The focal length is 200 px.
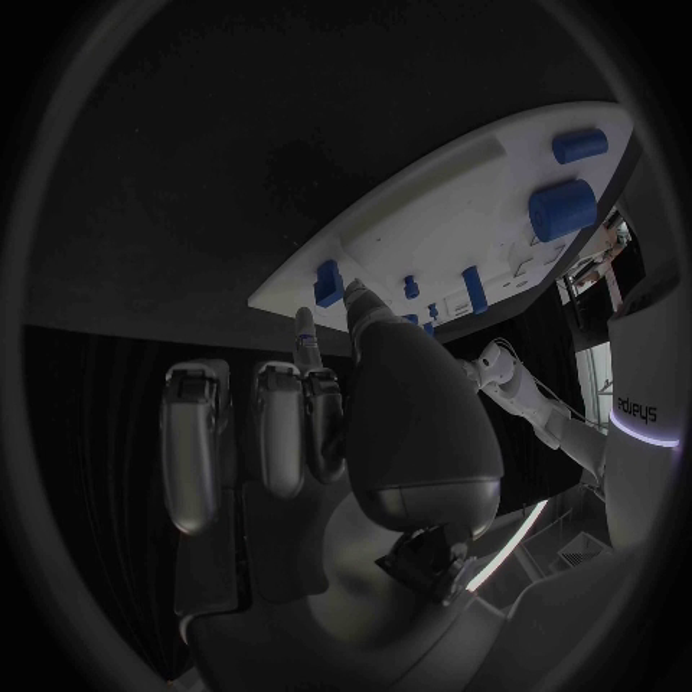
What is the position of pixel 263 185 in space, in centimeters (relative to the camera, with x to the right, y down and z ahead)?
(-4.3, -7.0, 8.6)

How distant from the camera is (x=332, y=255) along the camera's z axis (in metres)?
0.142

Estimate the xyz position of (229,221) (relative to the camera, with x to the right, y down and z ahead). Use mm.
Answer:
(-70, -62, 99)

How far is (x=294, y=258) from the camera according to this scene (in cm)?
13.9

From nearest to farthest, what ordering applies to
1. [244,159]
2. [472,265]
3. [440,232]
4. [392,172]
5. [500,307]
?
[244,159] < [392,172] < [440,232] < [472,265] < [500,307]

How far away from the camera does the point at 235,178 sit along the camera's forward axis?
0.255ft

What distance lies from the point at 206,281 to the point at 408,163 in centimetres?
16.8

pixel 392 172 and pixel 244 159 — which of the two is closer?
pixel 244 159

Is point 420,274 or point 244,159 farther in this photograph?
point 420,274

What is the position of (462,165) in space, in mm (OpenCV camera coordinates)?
(64, -77, 74)

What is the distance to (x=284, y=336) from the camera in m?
0.293

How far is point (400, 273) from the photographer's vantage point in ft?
0.511

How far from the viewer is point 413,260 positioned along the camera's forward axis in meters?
0.141

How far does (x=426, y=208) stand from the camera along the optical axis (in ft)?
0.308

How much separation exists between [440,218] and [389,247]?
0.037 metres

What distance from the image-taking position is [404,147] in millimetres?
80

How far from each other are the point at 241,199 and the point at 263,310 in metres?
0.127

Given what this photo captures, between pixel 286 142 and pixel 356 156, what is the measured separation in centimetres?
3.7

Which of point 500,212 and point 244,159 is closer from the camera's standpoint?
point 244,159

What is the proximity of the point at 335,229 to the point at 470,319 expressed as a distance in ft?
1.589

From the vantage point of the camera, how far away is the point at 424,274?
0.164 m

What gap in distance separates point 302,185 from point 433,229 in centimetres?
8.6

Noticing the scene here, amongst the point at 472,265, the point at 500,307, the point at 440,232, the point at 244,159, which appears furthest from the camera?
the point at 500,307
